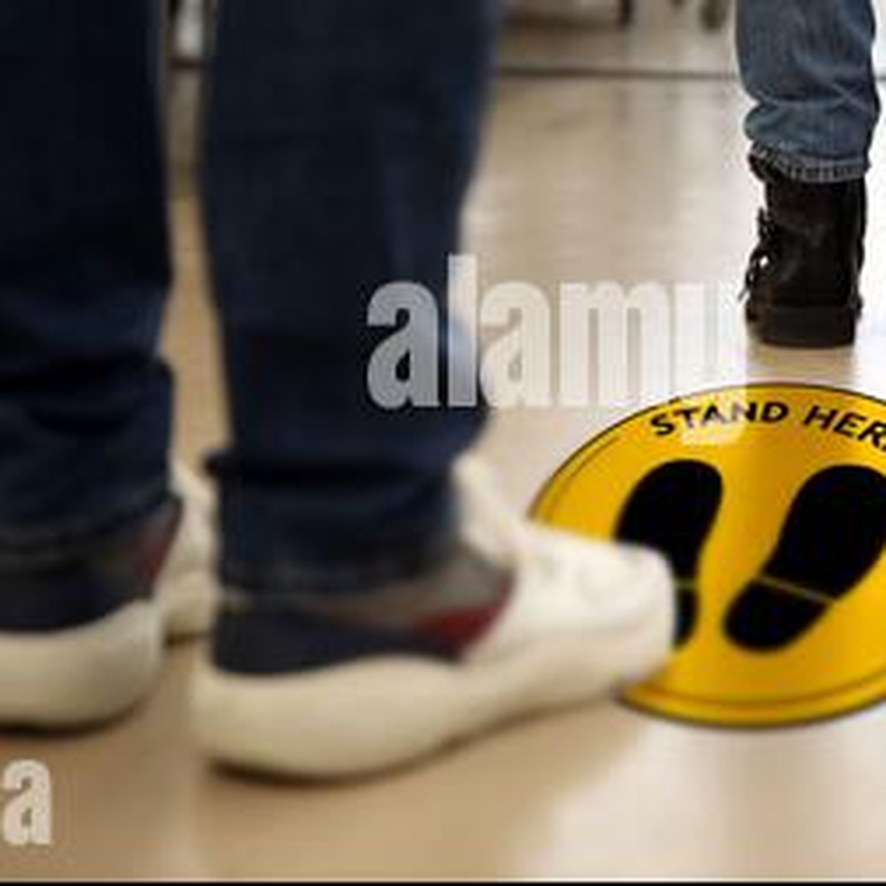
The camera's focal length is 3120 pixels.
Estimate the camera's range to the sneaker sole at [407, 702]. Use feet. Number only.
5.1
